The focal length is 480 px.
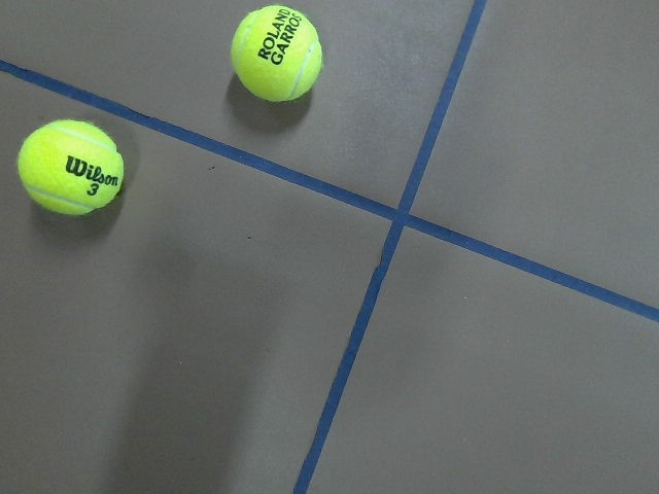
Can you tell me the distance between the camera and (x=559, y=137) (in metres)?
0.403

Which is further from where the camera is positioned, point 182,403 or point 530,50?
point 530,50

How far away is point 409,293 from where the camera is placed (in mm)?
387

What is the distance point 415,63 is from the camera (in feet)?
1.323

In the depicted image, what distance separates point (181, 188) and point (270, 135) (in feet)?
0.276

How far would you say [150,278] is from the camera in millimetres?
379

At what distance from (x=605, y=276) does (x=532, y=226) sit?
0.240 ft

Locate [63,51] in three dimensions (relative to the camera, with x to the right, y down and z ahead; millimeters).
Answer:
(-221, -160, 392)

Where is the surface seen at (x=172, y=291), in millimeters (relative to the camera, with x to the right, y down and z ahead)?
(-126, 37, 379)

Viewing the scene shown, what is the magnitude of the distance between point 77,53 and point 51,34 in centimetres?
2.7

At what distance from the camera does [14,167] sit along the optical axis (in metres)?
0.382

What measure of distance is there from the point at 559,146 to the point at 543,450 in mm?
250

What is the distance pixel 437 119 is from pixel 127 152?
25.7 centimetres

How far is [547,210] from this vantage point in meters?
0.397

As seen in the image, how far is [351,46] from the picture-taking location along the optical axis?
0.402 meters

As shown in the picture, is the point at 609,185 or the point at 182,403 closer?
the point at 182,403

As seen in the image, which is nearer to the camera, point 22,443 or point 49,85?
point 22,443

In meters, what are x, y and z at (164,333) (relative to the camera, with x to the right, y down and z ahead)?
(-0.131, 0.070, 0.376)

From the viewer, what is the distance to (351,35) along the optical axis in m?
0.403

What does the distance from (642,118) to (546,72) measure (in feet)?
0.301

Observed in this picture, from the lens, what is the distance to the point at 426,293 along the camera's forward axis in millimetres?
387
